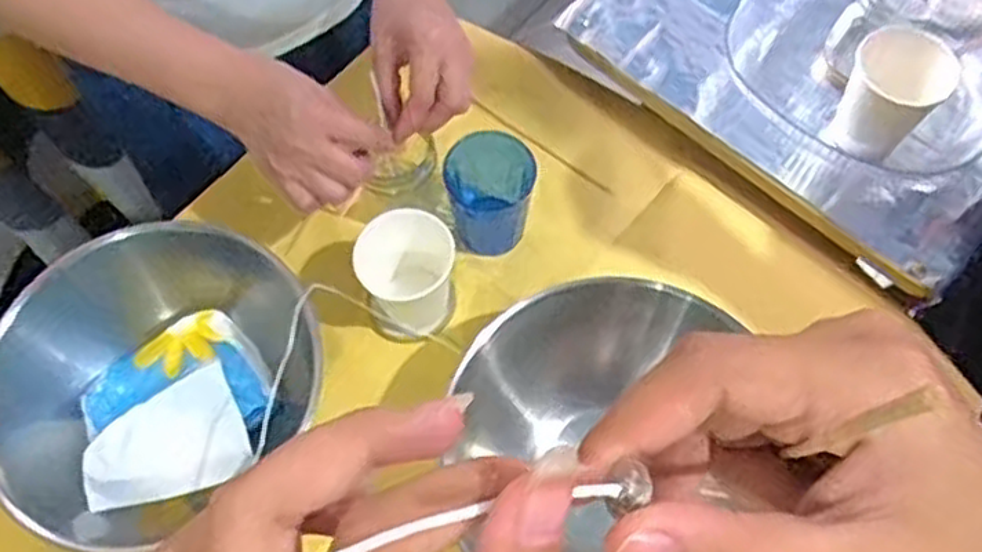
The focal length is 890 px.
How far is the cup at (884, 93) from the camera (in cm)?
69.7
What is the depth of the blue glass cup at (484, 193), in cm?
71.9
